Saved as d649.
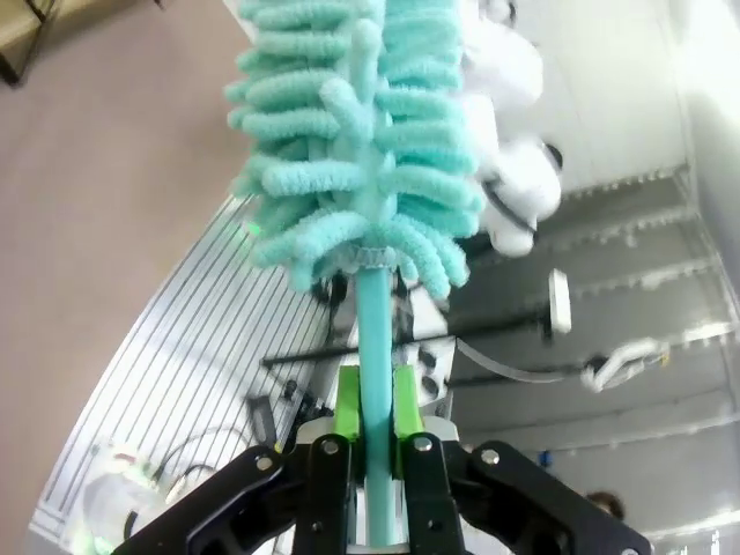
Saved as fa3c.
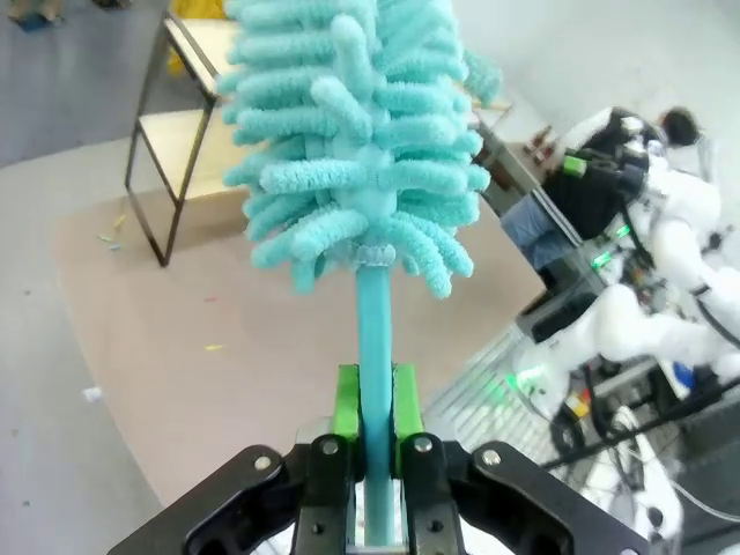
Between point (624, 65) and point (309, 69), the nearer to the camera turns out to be point (309, 69).
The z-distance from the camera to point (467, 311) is 0.99 meters.
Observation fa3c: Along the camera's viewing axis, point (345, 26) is 0.09 meters out.
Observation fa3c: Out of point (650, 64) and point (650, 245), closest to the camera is point (650, 245).
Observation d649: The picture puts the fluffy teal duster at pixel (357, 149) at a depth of 0.10 meters.
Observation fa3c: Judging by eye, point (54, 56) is 1.73 meters from the camera.
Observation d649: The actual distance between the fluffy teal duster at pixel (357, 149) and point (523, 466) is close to 0.09 meters.
